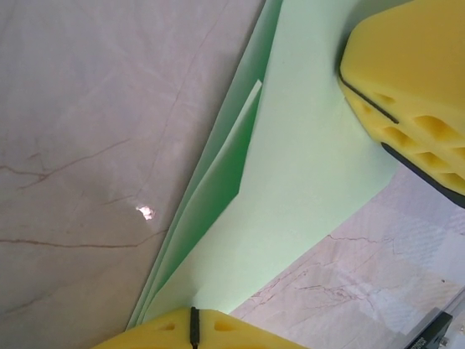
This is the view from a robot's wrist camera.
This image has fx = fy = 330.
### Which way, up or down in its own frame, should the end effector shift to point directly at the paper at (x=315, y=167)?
Up

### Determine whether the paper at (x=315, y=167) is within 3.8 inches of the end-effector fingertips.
Yes

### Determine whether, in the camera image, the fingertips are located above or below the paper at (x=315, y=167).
Below

